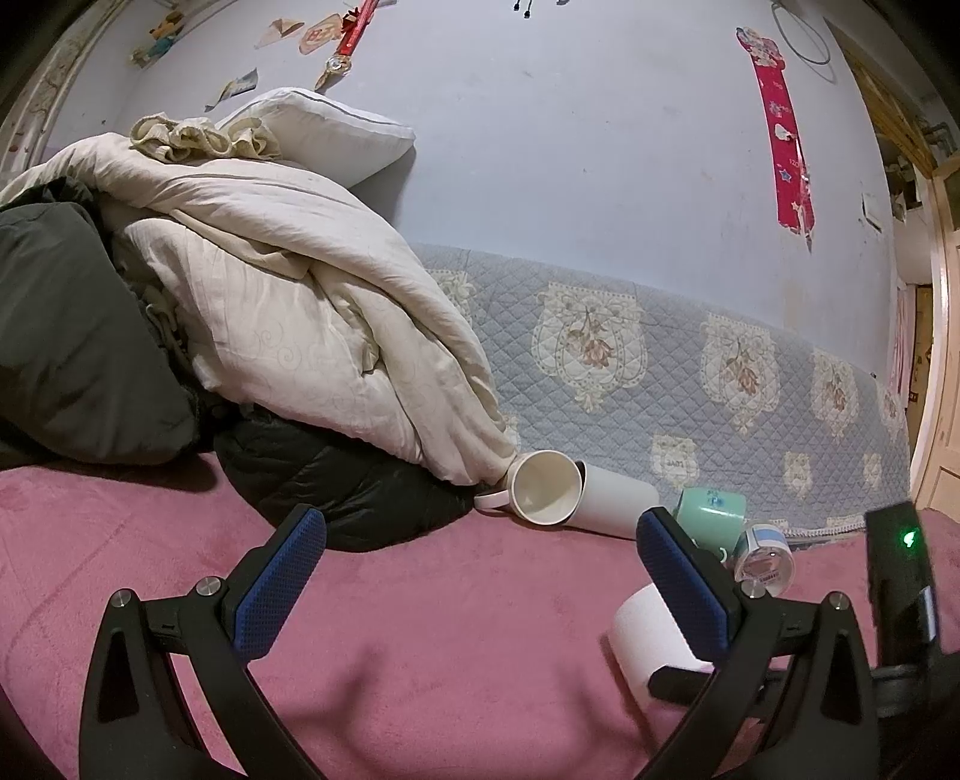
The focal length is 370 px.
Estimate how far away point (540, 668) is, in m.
0.181
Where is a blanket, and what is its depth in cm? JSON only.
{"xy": [311, 315], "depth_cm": 28.3}
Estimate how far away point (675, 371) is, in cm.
54.2
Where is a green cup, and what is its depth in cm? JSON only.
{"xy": [711, 515], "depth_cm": 36.9}
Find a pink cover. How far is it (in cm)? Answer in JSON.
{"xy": [455, 654], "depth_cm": 18.3}
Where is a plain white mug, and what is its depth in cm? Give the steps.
Pixel: (541, 491)
Edge pixels: (522, 518), (539, 450)
Apparent size = √((539 − 522)² + (518 − 450)²) = 70 px
Actual size ≈ 7.7 cm
Distance from the camera = focal length × actual size / apparent size = 370 × 7.7 / 70 = 40.7 cm
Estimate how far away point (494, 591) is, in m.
0.259
